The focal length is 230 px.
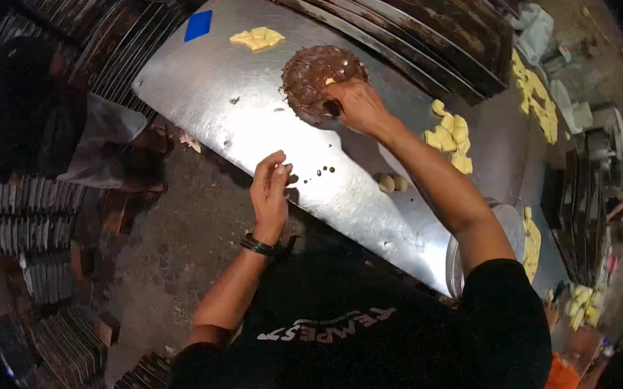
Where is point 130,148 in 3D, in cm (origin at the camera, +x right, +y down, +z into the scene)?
(-108.1, -26.6, 102.9)

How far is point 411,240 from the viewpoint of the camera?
494mm

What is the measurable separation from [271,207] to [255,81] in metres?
0.329

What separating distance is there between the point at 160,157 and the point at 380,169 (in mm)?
1309

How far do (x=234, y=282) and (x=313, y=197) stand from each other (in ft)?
0.800

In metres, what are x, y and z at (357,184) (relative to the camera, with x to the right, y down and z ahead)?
(0.099, -0.022, 0.487)

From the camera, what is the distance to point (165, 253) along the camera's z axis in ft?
3.792

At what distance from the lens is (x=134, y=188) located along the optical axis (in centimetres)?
109.1

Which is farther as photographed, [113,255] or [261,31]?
[113,255]

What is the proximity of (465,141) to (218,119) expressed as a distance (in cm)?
62.0

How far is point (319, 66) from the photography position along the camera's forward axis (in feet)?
1.415

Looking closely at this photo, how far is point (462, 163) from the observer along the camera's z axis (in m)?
0.484

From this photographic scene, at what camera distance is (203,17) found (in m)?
0.455

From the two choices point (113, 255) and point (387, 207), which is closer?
point (387, 207)

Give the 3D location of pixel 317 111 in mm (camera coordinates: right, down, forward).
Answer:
(13, -165, 433)

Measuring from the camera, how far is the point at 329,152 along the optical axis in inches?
19.19

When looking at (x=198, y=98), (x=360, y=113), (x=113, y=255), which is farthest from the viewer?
(x=113, y=255)

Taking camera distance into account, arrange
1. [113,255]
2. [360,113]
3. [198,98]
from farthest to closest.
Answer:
1. [113,255]
2. [198,98]
3. [360,113]

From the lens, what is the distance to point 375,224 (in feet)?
1.603

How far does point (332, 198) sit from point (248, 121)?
0.254m

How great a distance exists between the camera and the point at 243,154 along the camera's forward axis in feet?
1.557

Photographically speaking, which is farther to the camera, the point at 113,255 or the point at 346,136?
the point at 113,255

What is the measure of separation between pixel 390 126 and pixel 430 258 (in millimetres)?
367
